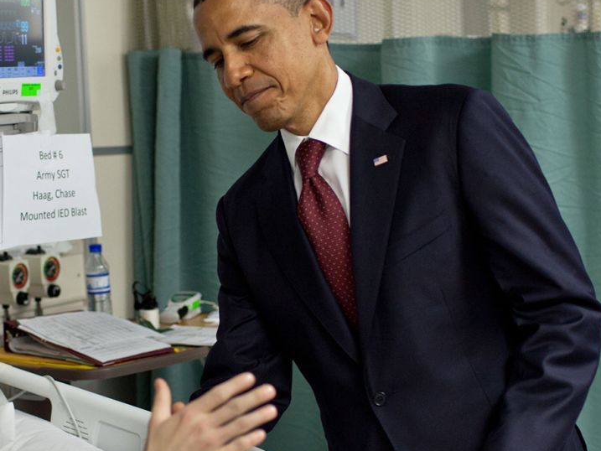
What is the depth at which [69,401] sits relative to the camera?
7.77 feet

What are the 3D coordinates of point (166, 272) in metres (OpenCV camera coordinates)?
(-0.41, 0.15, 3.42)

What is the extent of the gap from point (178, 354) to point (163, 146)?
0.80m

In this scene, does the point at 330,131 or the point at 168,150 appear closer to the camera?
the point at 330,131

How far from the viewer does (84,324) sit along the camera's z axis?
2918mm

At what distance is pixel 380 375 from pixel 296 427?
4.73 feet

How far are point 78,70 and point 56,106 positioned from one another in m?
0.15

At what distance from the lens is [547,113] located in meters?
2.68

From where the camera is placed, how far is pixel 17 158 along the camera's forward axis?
248 cm

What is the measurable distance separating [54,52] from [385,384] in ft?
4.03

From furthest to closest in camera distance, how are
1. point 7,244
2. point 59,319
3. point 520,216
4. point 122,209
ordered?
1. point 122,209
2. point 59,319
3. point 7,244
4. point 520,216

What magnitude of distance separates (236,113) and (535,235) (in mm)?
1673

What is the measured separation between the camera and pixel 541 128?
8.79 feet

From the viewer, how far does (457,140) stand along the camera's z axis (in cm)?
180

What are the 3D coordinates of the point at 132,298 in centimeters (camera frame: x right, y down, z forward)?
(-55, 24, 362)

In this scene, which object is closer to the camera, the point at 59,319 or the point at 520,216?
the point at 520,216

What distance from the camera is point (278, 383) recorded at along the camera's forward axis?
6.61ft

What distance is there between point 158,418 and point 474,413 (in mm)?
527

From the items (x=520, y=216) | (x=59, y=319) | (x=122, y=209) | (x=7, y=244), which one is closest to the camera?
(x=520, y=216)

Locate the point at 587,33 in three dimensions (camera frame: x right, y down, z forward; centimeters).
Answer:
(64, -43, 263)

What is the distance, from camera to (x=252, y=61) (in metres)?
1.83

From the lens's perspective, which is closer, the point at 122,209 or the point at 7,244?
the point at 7,244

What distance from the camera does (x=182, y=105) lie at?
3392 millimetres
